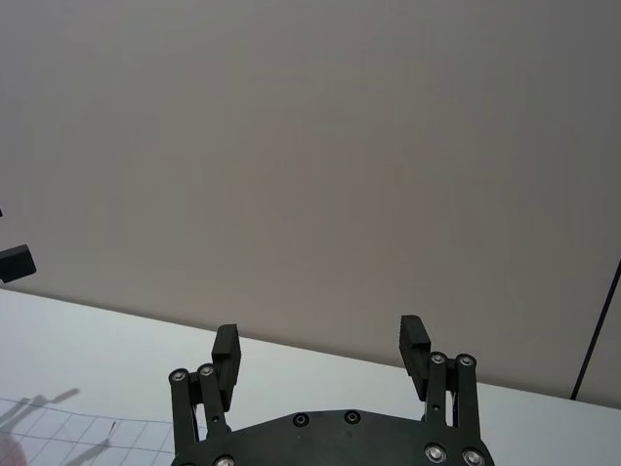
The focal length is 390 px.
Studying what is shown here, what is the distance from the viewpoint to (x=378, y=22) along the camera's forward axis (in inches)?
12.71

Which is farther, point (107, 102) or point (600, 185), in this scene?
point (107, 102)

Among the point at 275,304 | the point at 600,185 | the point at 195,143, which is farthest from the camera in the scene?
the point at 275,304

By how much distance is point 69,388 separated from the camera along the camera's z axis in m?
0.378

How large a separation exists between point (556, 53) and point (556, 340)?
0.277 metres

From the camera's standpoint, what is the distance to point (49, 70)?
1.325ft

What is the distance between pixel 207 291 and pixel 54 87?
279 mm

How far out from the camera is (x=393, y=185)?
0.373 metres

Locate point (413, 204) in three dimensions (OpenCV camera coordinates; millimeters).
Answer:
(101, -28, 375)

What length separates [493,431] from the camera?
0.359m

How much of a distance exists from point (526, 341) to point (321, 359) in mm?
220

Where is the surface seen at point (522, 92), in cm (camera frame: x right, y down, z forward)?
(18.0, -11.9, 32.2)

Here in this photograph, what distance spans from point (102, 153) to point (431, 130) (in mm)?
357

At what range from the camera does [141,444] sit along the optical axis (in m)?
0.330

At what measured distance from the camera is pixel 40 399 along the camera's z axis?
0.367 m

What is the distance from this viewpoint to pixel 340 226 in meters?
0.399

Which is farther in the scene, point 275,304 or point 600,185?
point 275,304

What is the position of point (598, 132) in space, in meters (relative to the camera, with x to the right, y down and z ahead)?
(0.243, -0.085, 0.320)

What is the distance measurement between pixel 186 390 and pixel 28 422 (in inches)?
12.71

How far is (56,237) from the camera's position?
1.599ft

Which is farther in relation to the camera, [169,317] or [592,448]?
[169,317]

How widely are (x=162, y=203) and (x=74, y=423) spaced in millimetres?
229

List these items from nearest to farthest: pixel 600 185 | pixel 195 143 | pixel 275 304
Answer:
pixel 600 185
pixel 195 143
pixel 275 304
